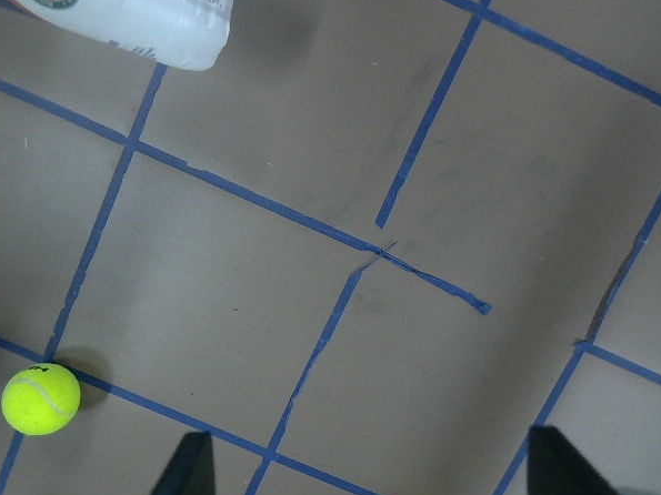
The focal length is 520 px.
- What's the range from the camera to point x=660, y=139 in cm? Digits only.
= 48.3
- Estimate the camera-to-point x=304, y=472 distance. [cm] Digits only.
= 53.4
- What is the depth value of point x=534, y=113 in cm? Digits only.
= 47.9
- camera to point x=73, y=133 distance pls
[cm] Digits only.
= 48.0
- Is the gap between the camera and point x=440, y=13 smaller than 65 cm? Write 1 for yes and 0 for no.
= 1
